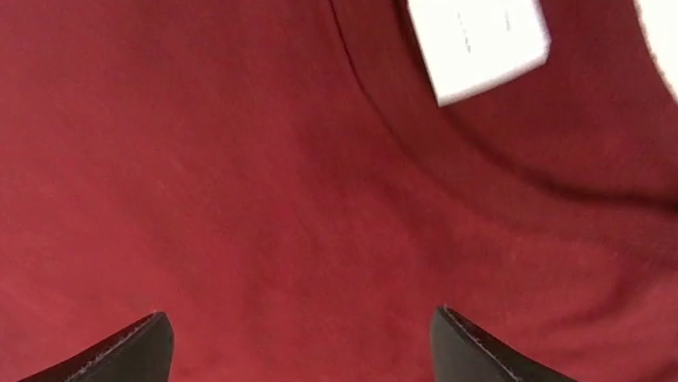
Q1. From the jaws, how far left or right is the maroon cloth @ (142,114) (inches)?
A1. Something like 2.4 in to the left.

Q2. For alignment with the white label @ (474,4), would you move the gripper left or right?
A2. For the white label @ (474,4), it's right.

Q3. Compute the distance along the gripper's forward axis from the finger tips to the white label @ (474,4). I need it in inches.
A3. The white label @ (474,4): 2.7 in.

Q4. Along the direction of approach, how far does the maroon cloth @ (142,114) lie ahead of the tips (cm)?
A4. Roughly 9.0 cm.

